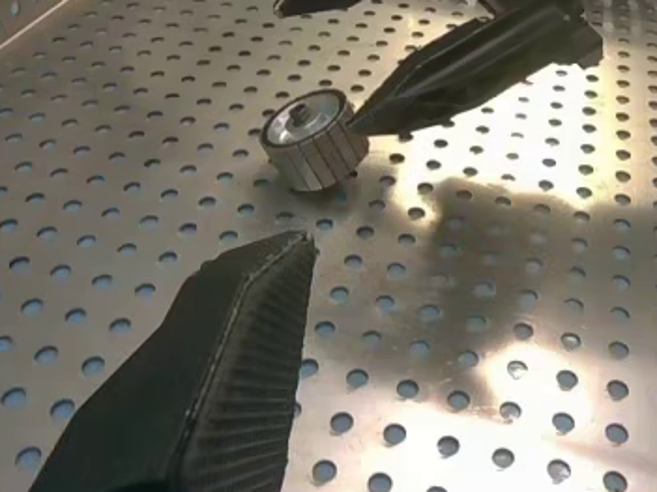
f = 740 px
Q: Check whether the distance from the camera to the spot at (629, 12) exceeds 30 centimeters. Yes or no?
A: Yes.
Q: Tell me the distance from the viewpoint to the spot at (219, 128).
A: ~31.0 centimeters.
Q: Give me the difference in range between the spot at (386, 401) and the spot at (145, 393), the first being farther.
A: ~13.8 centimeters.
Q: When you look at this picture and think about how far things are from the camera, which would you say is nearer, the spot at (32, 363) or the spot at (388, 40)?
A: The spot at (32, 363).
